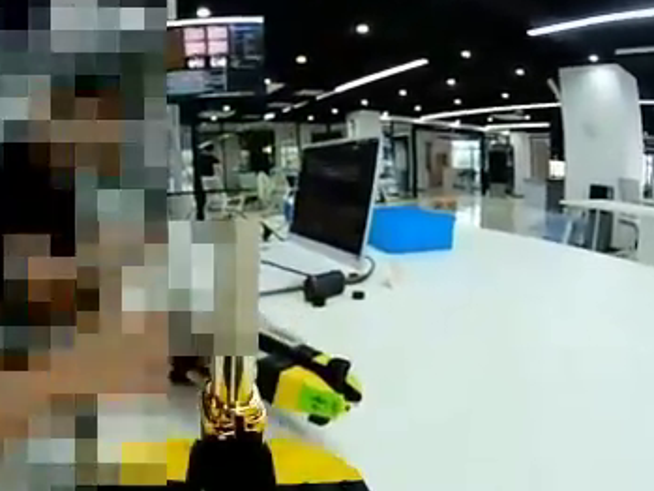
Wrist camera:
<question>Can you tell if the white tabletop near column 557, row 398 is more than 30 inches away from the camera?</question>
<answer>No.</answer>
<question>Given the shiny gold-collared lipstick near column 231, row 426 and the spot at column 441, row 38, return the one closer to the camera. Answer in a sentence.</question>
<answer>The shiny gold-collared lipstick near column 231, row 426 is the nearer one.</answer>
<question>depth of the spot at column 495, row 358
Answer in a sentence.</question>
<answer>The camera is 16.5 inches from the spot at column 495, row 358.</answer>
<question>What's the depth of the spot at column 310, row 77 in this frame? Tell me briefly.</question>
<answer>204.2 inches from the camera.</answer>
<question>Let me know the depth of the spot at column 450, row 156. Tell me briefly.</question>
<answer>Approximately 219.6 inches.</answer>
